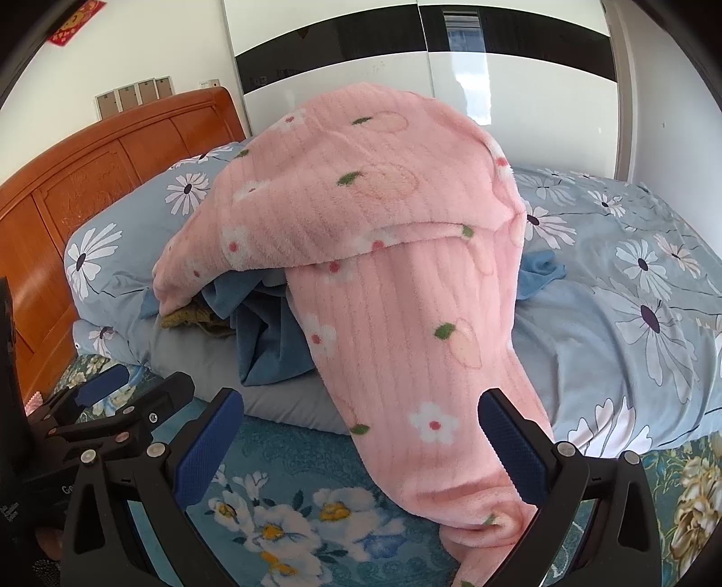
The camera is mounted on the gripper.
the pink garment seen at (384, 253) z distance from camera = 20.5 cm
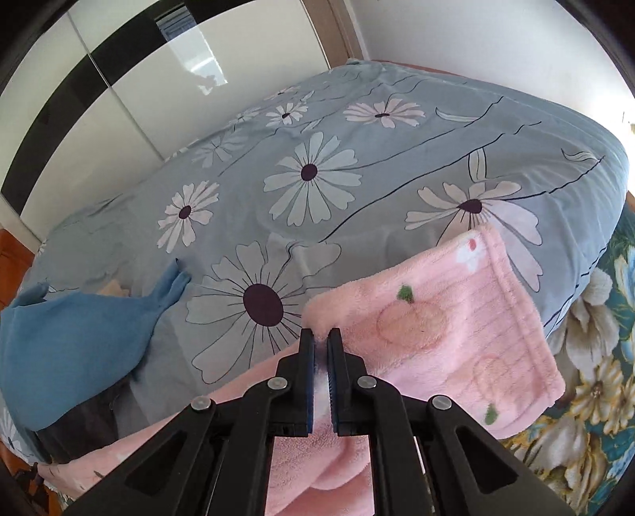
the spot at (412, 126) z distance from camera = 35.0 cm
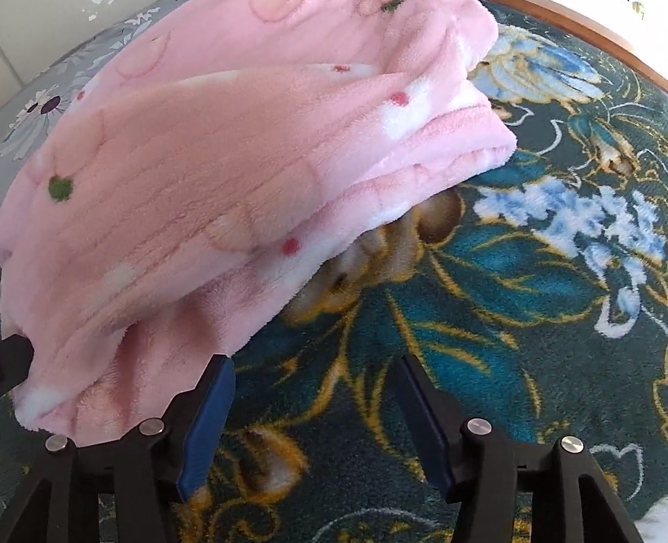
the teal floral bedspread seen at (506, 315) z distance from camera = 13.7 cm
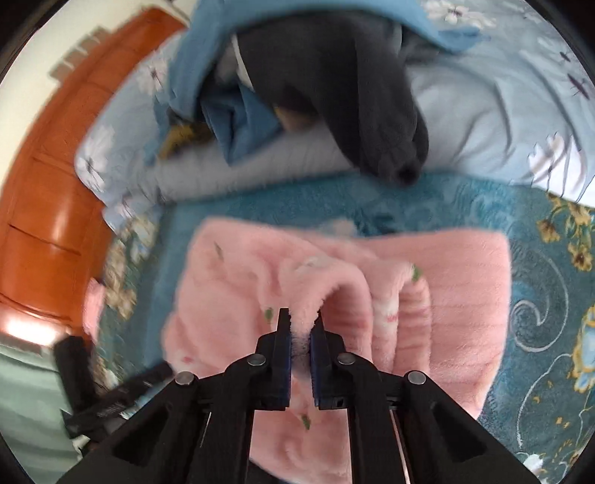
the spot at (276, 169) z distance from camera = 28.2 cm
